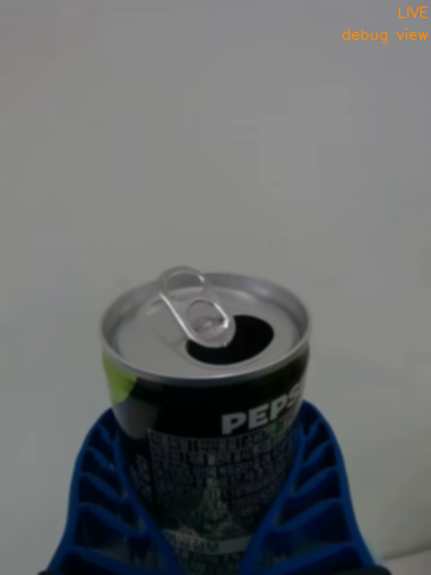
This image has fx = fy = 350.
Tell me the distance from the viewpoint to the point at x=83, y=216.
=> 8 in
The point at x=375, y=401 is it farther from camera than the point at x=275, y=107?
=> yes
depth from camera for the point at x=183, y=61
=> 8 in
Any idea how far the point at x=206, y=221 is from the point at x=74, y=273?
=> 4 in
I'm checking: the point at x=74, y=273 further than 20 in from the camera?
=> no
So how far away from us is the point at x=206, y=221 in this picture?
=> 9 in
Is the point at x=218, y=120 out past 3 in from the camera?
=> yes
